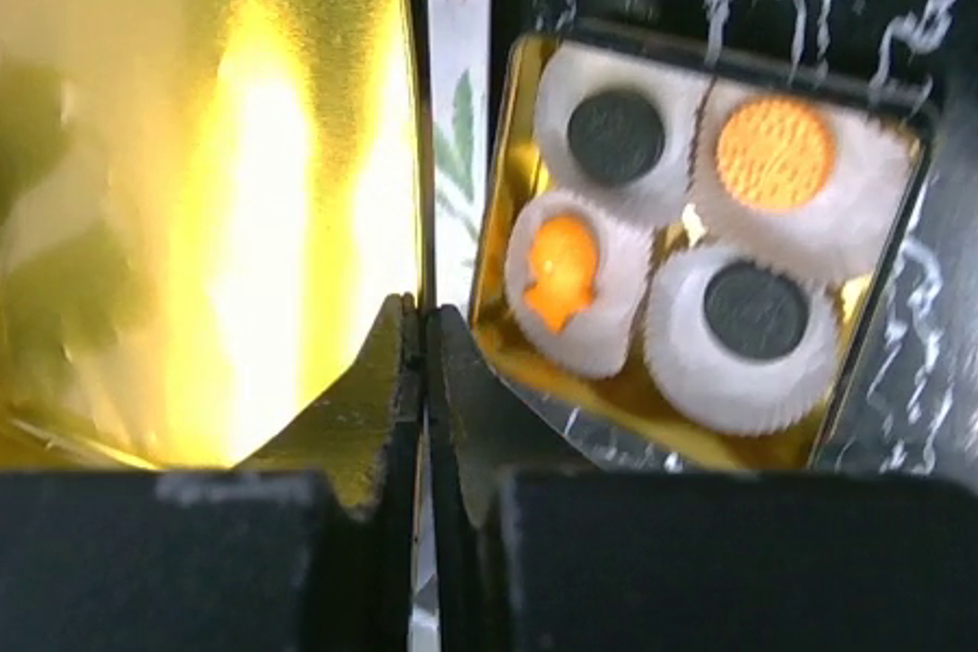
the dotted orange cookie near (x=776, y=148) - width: 4.7cm.
